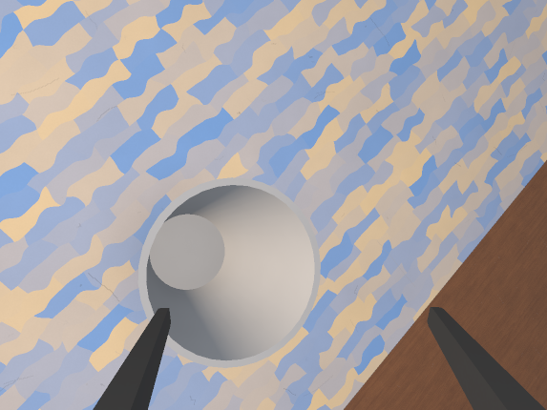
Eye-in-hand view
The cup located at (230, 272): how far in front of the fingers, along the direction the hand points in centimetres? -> About 12.7cm
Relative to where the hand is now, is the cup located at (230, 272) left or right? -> Left
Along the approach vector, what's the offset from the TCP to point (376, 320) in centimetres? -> About 16.7cm
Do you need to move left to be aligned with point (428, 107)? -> No
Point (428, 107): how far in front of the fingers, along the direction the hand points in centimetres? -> About 24.8cm
